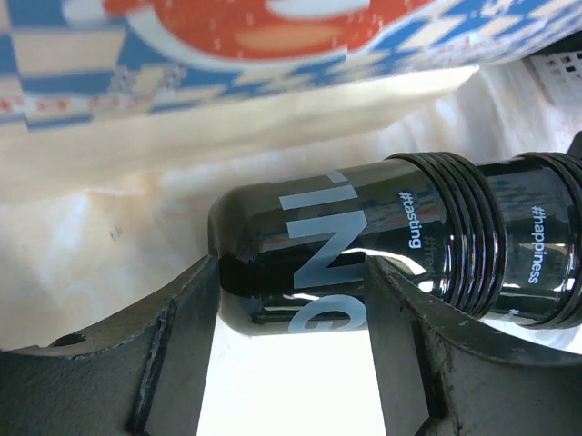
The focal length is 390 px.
[INFO] distant one of point (164, 316), point (268, 143): point (268, 143)
[INFO] estimated depth of the lidless black cup at (408, 236) (inches): 5.9
[INFO] point (492, 288) range from camera (inches): 6.3
[INFO] spatial distance point (419, 75) to the lidless black cup at (408, 236) (inches): 3.3
[INFO] point (268, 143) to point (295, 272) dist (inches): 3.7
